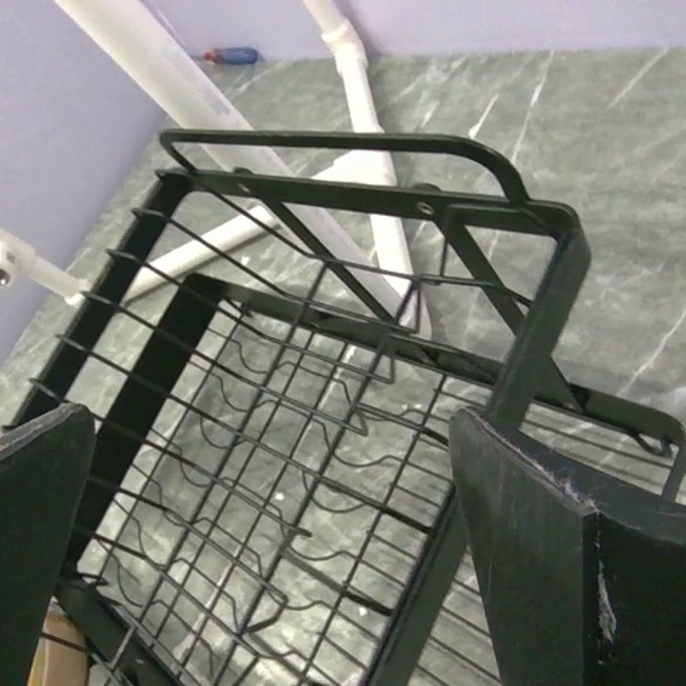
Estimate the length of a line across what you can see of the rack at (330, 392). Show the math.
Real span ≈ 30.3 cm
Edges: (20, 408), (639, 405)
Apparent span = √((639 − 20)² + (408 − 405)²) = 619 px
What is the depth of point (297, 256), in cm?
60.2
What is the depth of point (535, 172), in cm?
49.2
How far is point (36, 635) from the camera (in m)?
0.118
